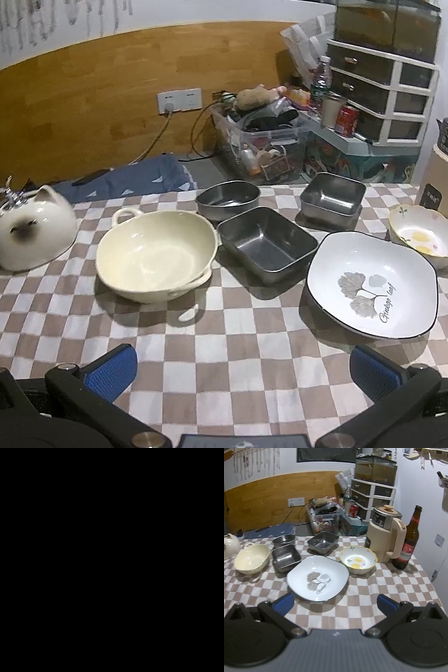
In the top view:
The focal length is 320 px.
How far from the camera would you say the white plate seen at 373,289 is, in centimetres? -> about 43.5 centimetres
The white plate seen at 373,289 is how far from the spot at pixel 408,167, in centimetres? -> about 74.8 centimetres
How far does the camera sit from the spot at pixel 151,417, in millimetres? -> about 300 millimetres
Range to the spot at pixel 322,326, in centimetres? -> about 39.1 centimetres
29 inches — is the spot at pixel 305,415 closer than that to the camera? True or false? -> true
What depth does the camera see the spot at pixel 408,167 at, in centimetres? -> about 97.8 centimetres
